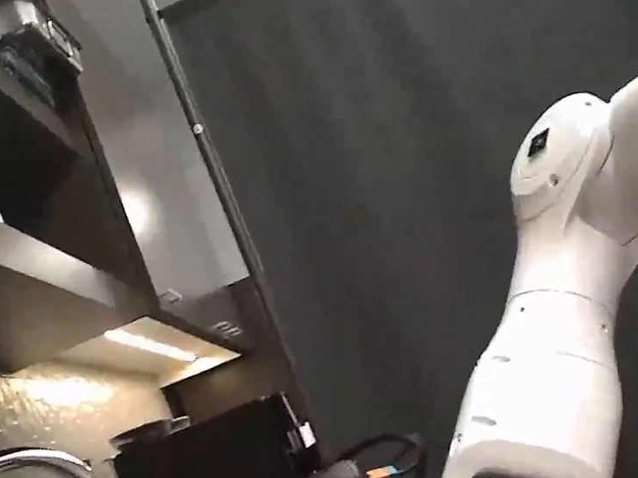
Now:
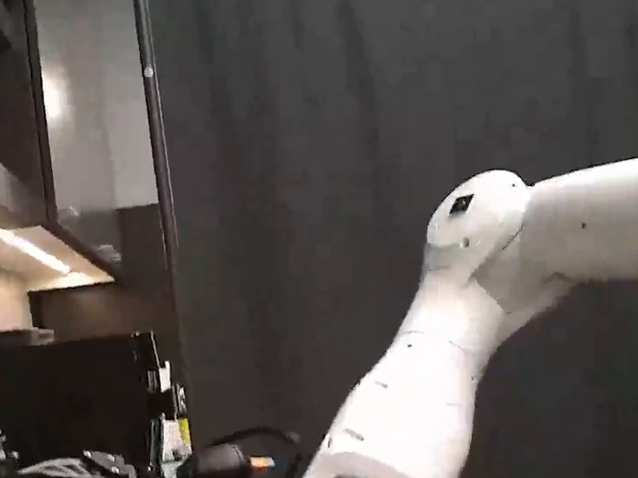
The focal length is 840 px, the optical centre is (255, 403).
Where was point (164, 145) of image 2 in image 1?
[231, 194]
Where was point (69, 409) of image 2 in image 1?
out of view
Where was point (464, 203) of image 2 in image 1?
[541, 141]
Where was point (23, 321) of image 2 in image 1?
[161, 416]
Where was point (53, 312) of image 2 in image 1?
[190, 401]
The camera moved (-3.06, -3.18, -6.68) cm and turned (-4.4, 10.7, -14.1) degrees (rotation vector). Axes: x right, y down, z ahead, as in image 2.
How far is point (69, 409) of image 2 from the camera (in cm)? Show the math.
In image 1: out of view, so can't triangulate
Depth by eye ≈ 174.9 cm
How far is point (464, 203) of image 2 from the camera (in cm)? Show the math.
In image 1: (541, 141)
Lens distortion: small
With the camera's turn undone = (541, 141) rotated by (4.4, -10.7, 14.1) degrees = (441, 142)
Shift in y = 142 - 203 = -61 px
Pixels from centre = 142 - 403 = -261 px
Depth = (focal length * move down - pixels from centre * move ahead) / shift = (840 * (-3.18) - (-261) * (-6.68)) / (-61) = (-2671.2 - 1743.48) / (-61) = -4414.68 / (-61) = 72.4 cm
